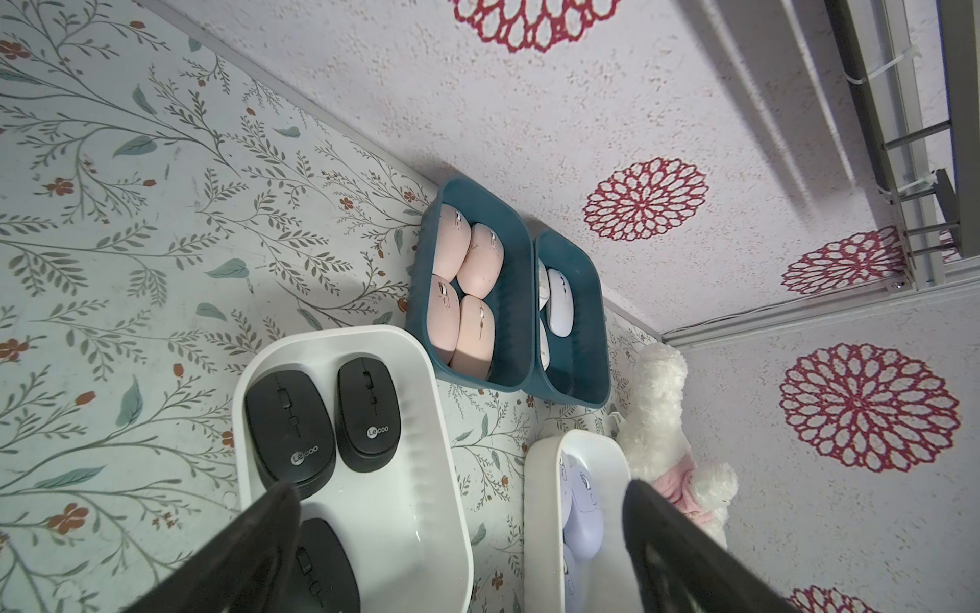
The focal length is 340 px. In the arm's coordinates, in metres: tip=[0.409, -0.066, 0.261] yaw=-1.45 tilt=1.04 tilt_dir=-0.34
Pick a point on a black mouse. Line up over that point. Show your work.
Black mouse: pixel (287, 416)
Spot straight below the gripper: (288, 476)
Gap right in the picture ≈ -0.007 m
Gap up in the picture ≈ 0.041 m
Picture right, in the arm's axes = (cos(yaw), sin(yaw)) = (cos(-1.45), sin(-1.45)) = (0.121, -0.993)
Picture up, in the arm's axes = (-sin(yaw), cos(yaw)) = (0.993, 0.121)
Move = gap right × picture right + gap up × picture up = -0.007 × (0.121, -0.993) + 0.041 × (0.993, 0.121) = (0.040, 0.012) m
Target = tip + move = (0.409, -0.066) + (0.040, 0.012) = (0.449, -0.054) m
Distance to move = √(0.040² + 0.012²) = 0.042 m
Lined up already (within 0.02 m)? 0.042 ≥ 0.02, so no
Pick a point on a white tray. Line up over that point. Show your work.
White tray: pixel (393, 512)
Spot straight below the gripper: (288, 476)
Gap right in the picture ≈ 0.105 m
Gap up in the picture ≈ -0.032 m
Picture right, in the arm's axes = (cos(yaw), sin(yaw)) = (cos(-1.45), sin(-1.45)) = (0.121, -0.993)
Picture up, in the arm's axes = (-sin(yaw), cos(yaw)) = (0.993, 0.121)
Move = gap right × picture right + gap up × picture up = 0.105 × (0.121, -0.993) + (-0.032) × (0.993, 0.121) = (-0.019, -0.108) m
Target = tip + move = (0.409, -0.066) + (-0.019, -0.108) = (0.390, -0.174) m
Distance to move = √((-0.019)² + (-0.108)²) = 0.110 m
Lined up already (within 0.02 m)? 0.110 ≥ 0.02, so no
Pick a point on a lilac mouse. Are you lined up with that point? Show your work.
Lilac mouse: pixel (583, 528)
Spot straight below the gripper: (288, 476)
Gap right in the picture ≈ 0.360 m
Gap up in the picture ≈ -0.066 m
Picture right, in the arm's axes = (cos(yaw), sin(yaw)) = (cos(-1.45), sin(-1.45)) = (0.121, -0.993)
Picture up, in the arm's axes = (-sin(yaw), cos(yaw)) = (0.993, 0.121)
Move = gap right × picture right + gap up × picture up = 0.360 × (0.121, -0.993) + (-0.066) × (0.993, 0.121) = (-0.022, -0.365) m
Target = tip + move = (0.409, -0.066) + (-0.022, -0.365) = (0.387, -0.431) m
Distance to move = √((-0.022)² + (-0.365)²) = 0.366 m
Lined up (within 0.02 m)? 0.366 ≥ 0.02, so no
